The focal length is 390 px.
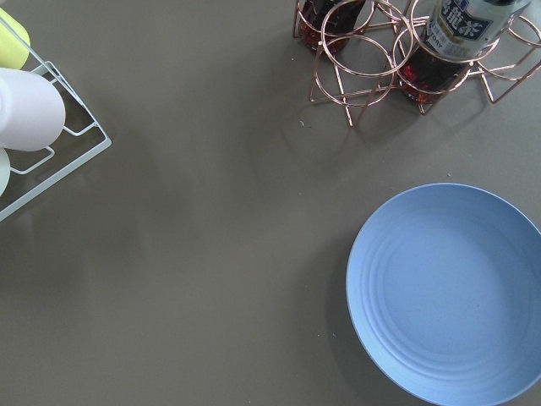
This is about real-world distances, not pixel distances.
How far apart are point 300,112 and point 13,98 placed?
29.1cm

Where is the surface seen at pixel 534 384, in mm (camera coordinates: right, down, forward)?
(277, 188, 410)

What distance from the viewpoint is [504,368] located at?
1.308ft

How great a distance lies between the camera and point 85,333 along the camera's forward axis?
410 mm

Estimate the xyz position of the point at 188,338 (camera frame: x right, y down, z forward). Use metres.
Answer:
(-0.086, 0.139, 0.411)

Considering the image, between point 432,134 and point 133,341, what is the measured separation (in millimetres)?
410

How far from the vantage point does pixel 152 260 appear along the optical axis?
42.9 centimetres

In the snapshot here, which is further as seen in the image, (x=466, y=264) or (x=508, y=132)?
(x=508, y=132)

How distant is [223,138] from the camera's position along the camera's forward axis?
46.3cm

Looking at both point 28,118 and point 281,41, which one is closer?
point 28,118

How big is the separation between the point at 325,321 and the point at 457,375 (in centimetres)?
14.3

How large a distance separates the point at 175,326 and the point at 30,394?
6.24 inches

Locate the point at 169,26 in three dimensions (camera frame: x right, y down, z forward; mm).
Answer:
(-128, -225, 496)

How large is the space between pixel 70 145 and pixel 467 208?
17.95 inches

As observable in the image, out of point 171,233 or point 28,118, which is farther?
point 171,233

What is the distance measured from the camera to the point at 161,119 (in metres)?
0.467

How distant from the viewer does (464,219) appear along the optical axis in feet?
1.440

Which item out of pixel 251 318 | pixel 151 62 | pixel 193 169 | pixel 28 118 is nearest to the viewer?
pixel 28 118

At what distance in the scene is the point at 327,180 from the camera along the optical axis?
17.88 inches

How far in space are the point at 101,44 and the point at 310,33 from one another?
0.258 m

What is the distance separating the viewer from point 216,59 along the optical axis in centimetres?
48.6

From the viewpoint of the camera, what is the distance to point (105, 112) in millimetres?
468

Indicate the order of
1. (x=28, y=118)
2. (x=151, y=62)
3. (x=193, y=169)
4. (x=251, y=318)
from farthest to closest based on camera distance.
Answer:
(x=151, y=62), (x=193, y=169), (x=251, y=318), (x=28, y=118)
